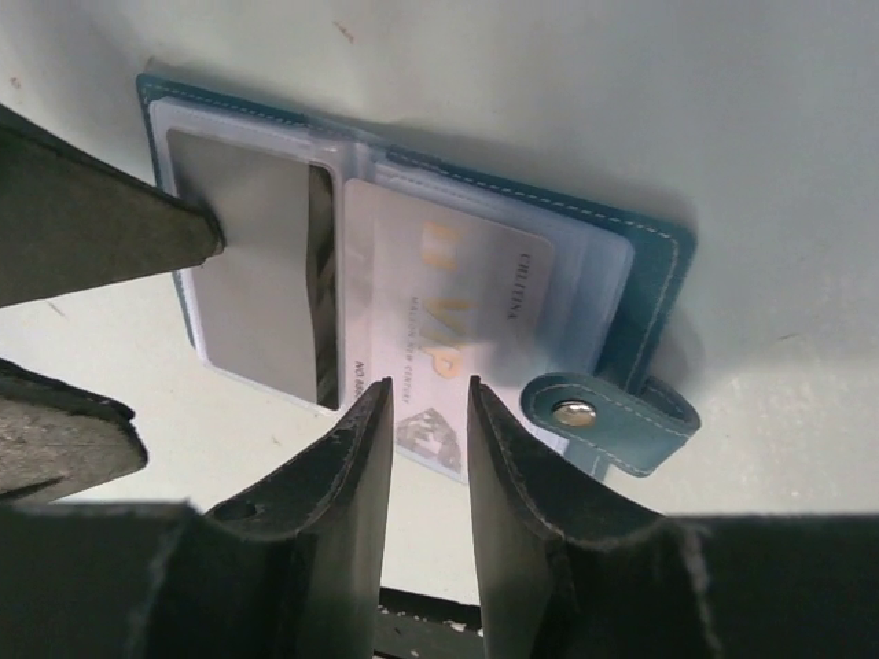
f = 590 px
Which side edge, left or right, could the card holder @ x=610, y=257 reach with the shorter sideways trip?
Right
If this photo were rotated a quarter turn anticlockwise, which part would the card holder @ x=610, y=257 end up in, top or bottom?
Top
